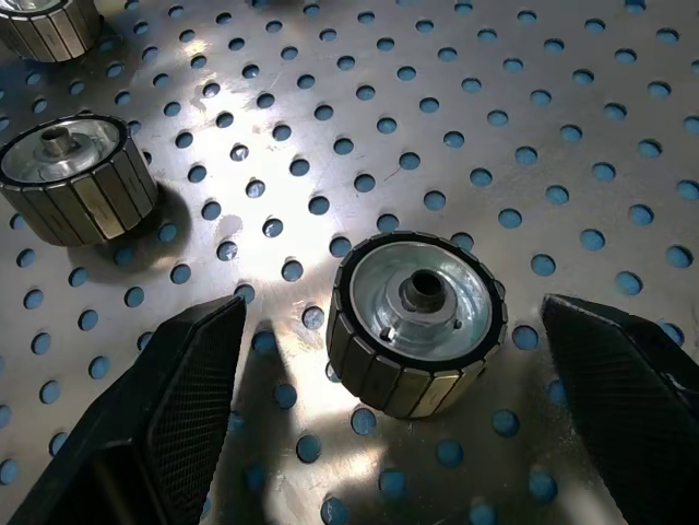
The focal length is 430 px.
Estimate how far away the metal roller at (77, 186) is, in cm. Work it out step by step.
Real span ≈ 3.3 cm
Edge pixels: (47, 124), (103, 240)
Apparent span = sqrt((103 - 47)^2 + (240 - 124)^2) = 129 px
Distance = focal length * real span / apparent span = 430 * 3.3 / 129 = 11.0 cm
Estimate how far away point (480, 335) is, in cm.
8.3
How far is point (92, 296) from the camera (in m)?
0.121
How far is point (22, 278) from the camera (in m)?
0.125
